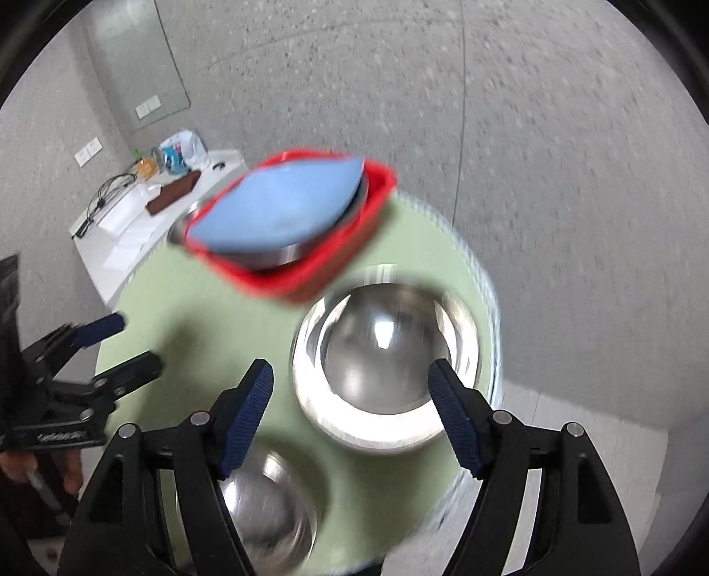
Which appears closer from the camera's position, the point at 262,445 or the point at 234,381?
the point at 262,445

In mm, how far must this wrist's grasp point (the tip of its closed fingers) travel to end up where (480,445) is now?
76

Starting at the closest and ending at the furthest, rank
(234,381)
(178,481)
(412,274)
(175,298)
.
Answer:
1. (178,481)
2. (234,381)
3. (412,274)
4. (175,298)

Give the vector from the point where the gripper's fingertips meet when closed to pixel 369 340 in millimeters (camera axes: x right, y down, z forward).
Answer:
(15, 2, 87)

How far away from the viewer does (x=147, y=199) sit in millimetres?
824

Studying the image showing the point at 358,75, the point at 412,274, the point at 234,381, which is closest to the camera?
the point at 234,381

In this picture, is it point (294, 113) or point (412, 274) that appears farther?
point (294, 113)

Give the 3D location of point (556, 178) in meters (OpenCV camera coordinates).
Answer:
(0.383, -0.210, 0.363)

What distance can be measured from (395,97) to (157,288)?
0.54 metres

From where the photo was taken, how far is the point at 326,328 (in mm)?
212

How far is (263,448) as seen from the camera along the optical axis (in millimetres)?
223

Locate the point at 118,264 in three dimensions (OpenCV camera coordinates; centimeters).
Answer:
(-66.3, -8.1, 57.5)

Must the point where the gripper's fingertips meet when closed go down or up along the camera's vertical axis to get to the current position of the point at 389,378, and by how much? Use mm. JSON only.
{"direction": "down", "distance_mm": 31}

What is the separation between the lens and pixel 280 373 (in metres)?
0.27

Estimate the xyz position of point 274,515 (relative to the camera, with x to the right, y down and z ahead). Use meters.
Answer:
(-0.059, 0.178, 0.159)

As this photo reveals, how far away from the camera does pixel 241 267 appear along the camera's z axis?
245mm

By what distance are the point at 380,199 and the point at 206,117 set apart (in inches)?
30.17

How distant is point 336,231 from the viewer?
0.820ft

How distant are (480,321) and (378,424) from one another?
16.2cm

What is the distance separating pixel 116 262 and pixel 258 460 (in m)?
0.77

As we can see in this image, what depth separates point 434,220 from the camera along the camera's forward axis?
14.02 inches

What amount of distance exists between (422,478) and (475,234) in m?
0.54

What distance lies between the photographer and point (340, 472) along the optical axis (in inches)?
8.02

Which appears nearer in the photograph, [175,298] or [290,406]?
[290,406]

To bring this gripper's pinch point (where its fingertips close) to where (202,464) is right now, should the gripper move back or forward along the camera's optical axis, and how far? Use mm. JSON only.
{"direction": "back", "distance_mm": 77}

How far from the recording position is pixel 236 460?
6.7 centimetres

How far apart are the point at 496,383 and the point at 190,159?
1.02m
